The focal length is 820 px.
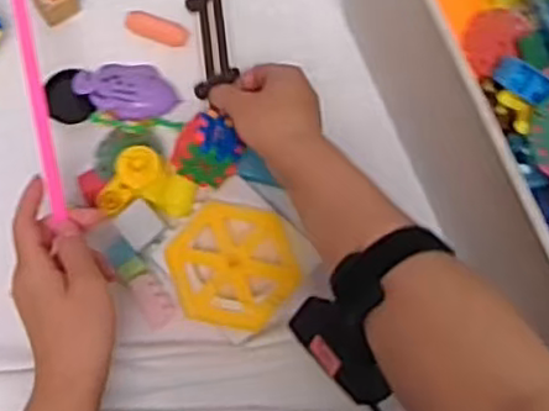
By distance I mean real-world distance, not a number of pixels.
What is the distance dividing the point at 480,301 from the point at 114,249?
0.28 metres

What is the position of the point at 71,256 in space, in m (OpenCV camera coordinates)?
(-0.128, 0.032, 0.507)

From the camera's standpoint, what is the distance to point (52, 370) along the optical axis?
473 mm

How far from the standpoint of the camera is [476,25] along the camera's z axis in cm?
57.7

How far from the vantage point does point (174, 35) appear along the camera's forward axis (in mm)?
670

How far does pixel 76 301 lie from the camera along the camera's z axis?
0.48 meters

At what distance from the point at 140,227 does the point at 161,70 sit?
140mm

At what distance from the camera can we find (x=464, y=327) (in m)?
0.42

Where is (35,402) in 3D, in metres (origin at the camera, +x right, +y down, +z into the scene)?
(-0.138, 0.113, 0.467)

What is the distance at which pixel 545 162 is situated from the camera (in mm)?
555

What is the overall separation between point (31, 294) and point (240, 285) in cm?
17.1

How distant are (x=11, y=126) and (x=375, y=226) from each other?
0.32 meters

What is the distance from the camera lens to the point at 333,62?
68.2 cm

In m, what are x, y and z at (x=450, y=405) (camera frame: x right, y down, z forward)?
(0.086, 0.098, 0.428)

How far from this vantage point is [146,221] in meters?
0.61

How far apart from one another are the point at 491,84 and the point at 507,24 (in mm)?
47

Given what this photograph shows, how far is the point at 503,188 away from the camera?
0.50 m
